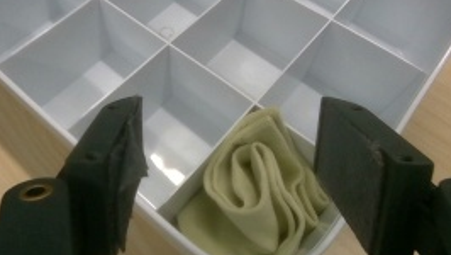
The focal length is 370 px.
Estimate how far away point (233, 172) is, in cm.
17.7
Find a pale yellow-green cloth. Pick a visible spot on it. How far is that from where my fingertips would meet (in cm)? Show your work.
Where the fingertips would meet: pixel (225, 120), depth ≈ 11.2 cm
Pale yellow-green cloth: pixel (248, 220), depth ≈ 15.6 cm
Ahead = object depth − fingertip depth = 15.6 − 11.2 = 4.4 cm
Right of the fingertips ≈ 1.3 cm
Down from the fingertips ≈ 4.5 cm
Straight-line distance = √(ahead² + right² + down²) = √(4.4² + 1.3² + 4.5²) = 6.4 cm
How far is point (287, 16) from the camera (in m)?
0.244
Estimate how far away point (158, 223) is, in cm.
13.8
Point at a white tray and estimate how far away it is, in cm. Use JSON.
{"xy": [219, 4], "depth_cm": 23.5}
